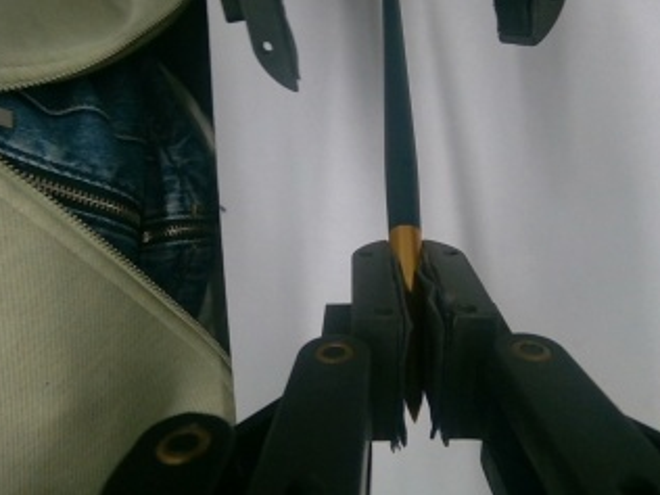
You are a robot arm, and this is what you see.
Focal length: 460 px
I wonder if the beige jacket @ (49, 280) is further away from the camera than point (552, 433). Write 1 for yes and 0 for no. 1
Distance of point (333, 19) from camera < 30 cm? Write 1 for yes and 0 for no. 1
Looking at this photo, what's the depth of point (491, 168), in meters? 0.203 m
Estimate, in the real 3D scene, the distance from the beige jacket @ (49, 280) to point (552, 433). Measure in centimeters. 22.1 cm
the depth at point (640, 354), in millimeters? 191 mm
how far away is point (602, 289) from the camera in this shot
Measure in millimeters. 194 mm
